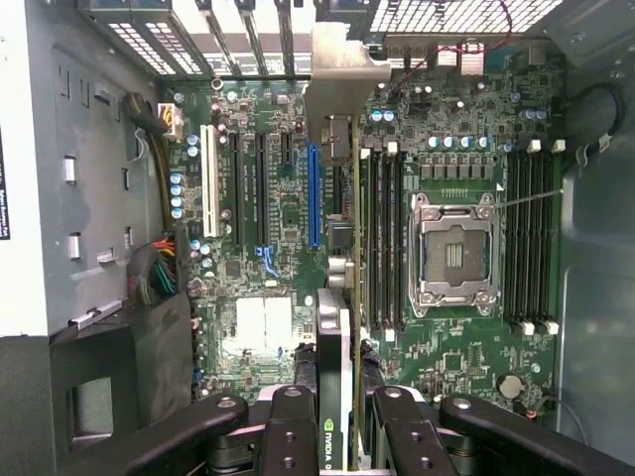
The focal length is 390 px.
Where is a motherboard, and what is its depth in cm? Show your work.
Position in the image: (459, 272)
Opposite edges: (189, 229), (558, 229)
Size in pixels = 558 - 189 = 369 px
Real size ≈ 30.4 cm
Distance from the camera = focal length × real size / size in pixels = 390 × 30.4 / 369 = 32.1 cm
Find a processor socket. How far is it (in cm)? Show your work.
Position in the image: (452, 238)
Opposite edges: (453, 204), (453, 305)
Size in pixels = 305 - 204 = 101 px
Real size ≈ 8.3 cm
Distance from the camera = focal length × real size / size in pixels = 390 × 8.3 / 101 = 32.0 cm
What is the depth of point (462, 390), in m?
0.335
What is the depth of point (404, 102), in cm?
31.3
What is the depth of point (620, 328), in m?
0.266
